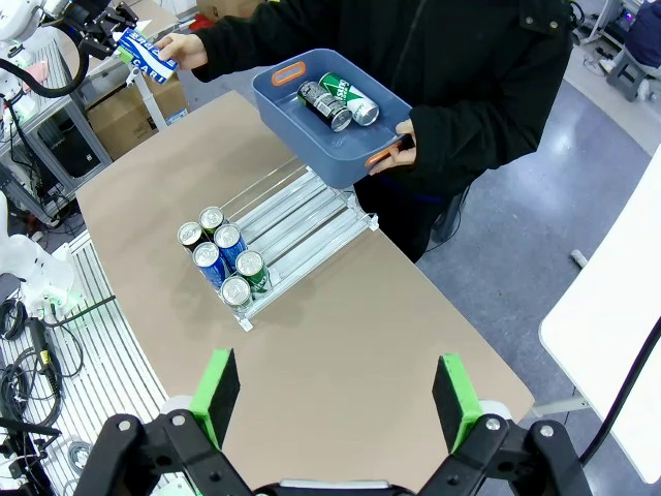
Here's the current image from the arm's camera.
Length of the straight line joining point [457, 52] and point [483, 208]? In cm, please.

148.5 cm.

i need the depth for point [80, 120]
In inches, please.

60.2 in.

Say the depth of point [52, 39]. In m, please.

1.677 m.

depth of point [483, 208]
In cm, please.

192.2 cm.

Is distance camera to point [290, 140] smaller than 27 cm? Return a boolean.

False

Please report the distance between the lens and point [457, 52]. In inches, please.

22.8 in.

